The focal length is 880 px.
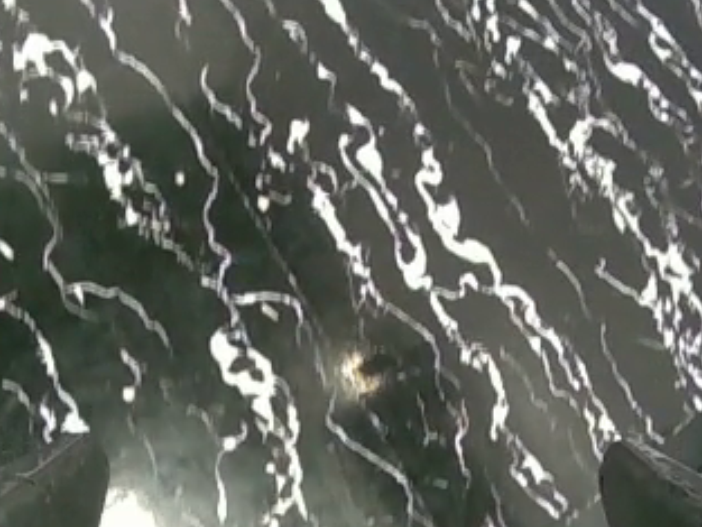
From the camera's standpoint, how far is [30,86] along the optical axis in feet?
1.57

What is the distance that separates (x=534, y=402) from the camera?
0.54m

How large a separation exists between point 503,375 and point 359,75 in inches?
8.32

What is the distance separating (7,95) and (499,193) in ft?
1.00

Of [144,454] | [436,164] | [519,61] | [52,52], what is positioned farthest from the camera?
[519,61]

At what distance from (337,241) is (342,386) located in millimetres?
88

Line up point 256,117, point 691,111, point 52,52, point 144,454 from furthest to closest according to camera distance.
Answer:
point 691,111 → point 256,117 → point 52,52 → point 144,454

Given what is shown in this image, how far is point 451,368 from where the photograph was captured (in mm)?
524

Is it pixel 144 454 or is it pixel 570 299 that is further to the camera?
pixel 570 299

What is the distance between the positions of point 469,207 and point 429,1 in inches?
6.01

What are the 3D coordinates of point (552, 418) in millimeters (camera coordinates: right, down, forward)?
(127, 97, 541)

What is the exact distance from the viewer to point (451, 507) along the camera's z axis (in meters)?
0.49

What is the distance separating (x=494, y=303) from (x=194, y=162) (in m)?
0.20

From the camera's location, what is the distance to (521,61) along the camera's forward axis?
0.63 metres

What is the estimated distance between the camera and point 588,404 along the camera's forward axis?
21.90 inches

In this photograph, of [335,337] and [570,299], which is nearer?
[335,337]

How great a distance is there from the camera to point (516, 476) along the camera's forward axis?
0.52m

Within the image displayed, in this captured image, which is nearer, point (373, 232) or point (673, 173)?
point (373, 232)

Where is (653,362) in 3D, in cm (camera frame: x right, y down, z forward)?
(20.7, 6.8, 59.0)

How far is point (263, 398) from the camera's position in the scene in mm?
471

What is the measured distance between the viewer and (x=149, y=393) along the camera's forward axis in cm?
44.7

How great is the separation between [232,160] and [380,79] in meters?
0.12

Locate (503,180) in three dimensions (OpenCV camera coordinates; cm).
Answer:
(10.2, -5.4, 59.0)
